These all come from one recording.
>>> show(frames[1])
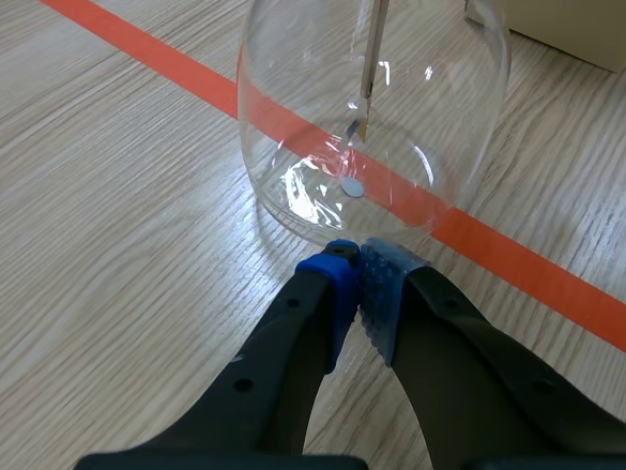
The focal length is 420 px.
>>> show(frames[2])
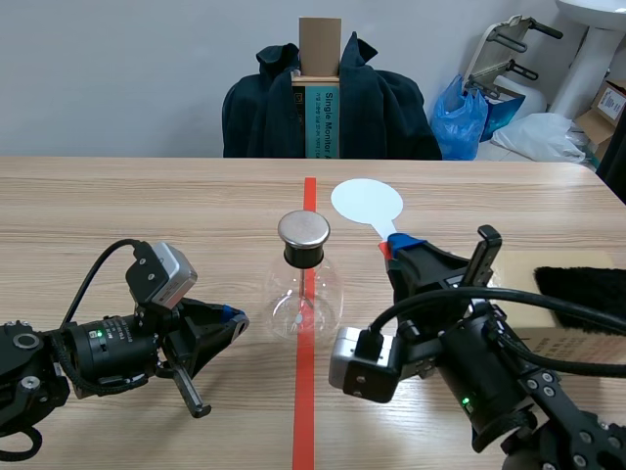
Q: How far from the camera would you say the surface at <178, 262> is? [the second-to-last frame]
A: 17.2 centimeters.
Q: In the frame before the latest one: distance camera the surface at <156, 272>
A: 16.9 centimeters.
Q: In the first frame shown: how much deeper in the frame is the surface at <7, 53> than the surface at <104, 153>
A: 3.9 centimeters.
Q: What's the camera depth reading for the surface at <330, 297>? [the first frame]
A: 12.6 centimeters.
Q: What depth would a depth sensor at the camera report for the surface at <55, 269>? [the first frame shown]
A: 17.0 centimeters.
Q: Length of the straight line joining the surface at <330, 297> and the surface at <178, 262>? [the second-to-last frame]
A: 7.5 centimeters.
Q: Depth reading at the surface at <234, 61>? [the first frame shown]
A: 23.8 centimeters.
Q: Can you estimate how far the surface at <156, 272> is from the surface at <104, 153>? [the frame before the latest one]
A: 7.3 centimeters.
